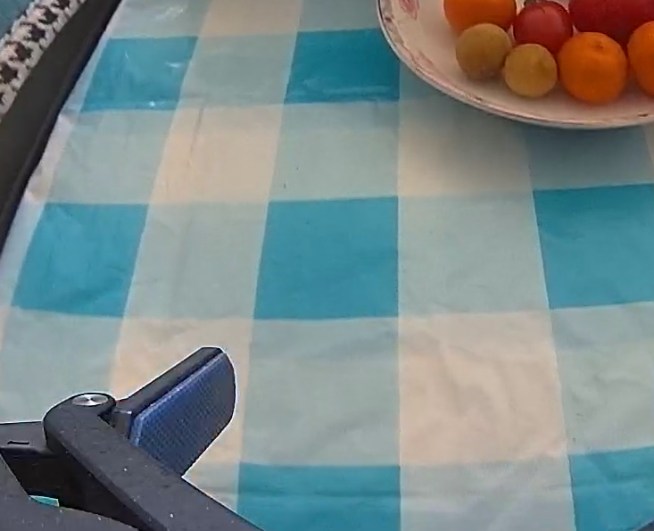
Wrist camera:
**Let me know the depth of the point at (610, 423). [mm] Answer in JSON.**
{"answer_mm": 212}

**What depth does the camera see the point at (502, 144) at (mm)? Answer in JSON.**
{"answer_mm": 285}

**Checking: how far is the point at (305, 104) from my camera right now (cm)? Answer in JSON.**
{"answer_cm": 31.9}

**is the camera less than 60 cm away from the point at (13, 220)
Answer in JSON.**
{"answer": true}

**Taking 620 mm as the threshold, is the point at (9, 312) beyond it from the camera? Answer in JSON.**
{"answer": false}

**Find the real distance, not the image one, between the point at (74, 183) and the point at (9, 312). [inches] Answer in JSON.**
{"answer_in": 2.9}

